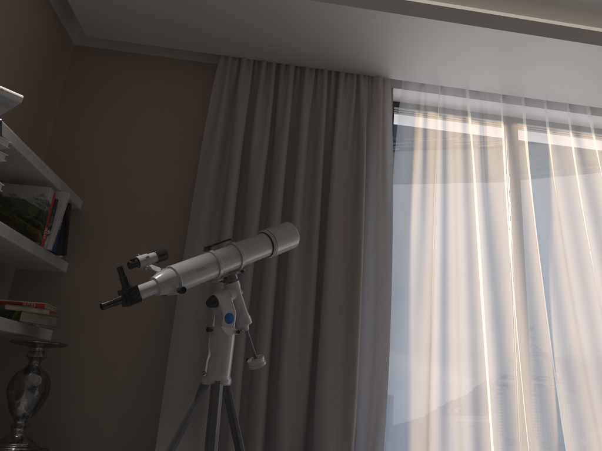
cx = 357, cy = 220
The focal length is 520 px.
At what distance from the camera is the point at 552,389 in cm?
264

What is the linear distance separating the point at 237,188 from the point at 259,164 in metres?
0.17

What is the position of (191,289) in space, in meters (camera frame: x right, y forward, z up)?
(-0.80, 2.49, -0.33)

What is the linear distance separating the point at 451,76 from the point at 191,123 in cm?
150

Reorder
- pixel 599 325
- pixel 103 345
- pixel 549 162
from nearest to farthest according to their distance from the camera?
pixel 103 345 < pixel 599 325 < pixel 549 162

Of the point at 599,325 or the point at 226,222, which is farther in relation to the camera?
the point at 599,325

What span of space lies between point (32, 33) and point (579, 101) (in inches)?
118

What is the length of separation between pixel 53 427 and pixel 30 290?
64 cm

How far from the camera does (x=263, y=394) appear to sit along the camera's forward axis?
2310 mm

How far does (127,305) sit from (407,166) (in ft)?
5.71

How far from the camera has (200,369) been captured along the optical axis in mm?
2373

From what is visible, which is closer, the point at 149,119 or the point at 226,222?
the point at 226,222

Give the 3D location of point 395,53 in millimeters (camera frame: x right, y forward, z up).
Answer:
(206, 2826, 915)

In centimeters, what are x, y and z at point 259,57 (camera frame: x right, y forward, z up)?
(-56, 293, 92)

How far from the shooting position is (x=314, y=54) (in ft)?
9.42

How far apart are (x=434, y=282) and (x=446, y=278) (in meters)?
0.07

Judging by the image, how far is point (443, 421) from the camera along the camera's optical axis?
2568 mm

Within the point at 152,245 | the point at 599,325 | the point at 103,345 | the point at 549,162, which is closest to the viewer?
the point at 103,345

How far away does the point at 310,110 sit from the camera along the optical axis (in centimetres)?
289

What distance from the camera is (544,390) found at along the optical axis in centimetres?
265

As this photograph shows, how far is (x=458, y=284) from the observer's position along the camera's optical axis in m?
2.77

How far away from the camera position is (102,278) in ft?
8.35

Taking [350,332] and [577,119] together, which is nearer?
[350,332]
